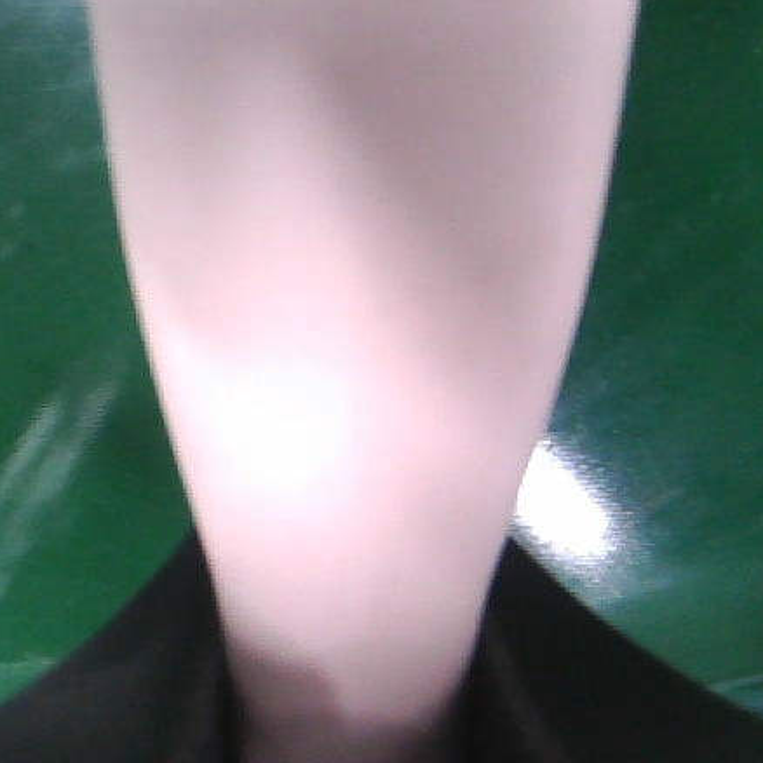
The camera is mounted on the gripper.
**Estimate the straight-line distance from the gripper tips to the slim pinkish-beige plastic broom seen at (x=352, y=276).
Options: 0.007 metres | 0.014 metres | 0.028 metres | 0.059 metres**
0.059 metres

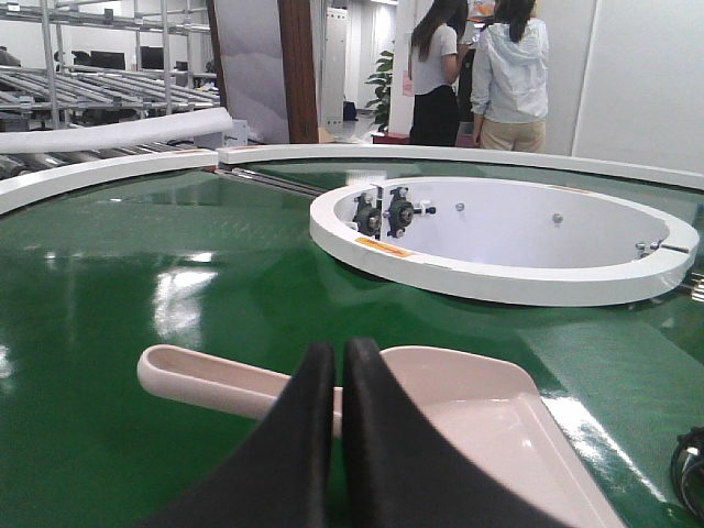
**Estimate the straight-line distance from the gripper tips to the dustpan seen at (x=485, y=418).
Options: 0.040 metres | 0.326 metres | 0.081 metres | 0.162 metres**
0.326 metres

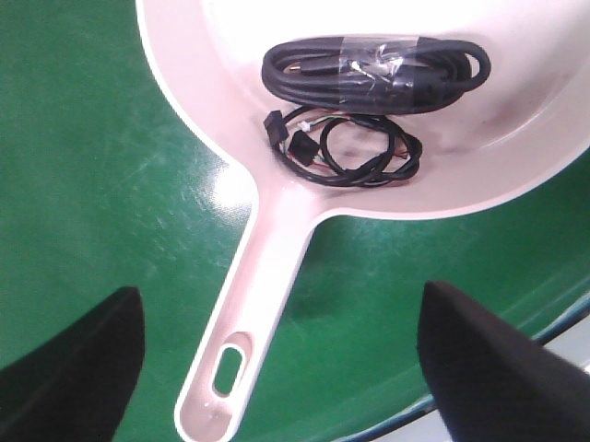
**Estimate the straight-line distance from the gripper tips to the smooth pale pinkish-beige plastic dustpan seen at (x=516, y=54).
Options: 0.099 metres | 0.178 metres | 0.321 metres | 0.579 metres**
0.178 metres

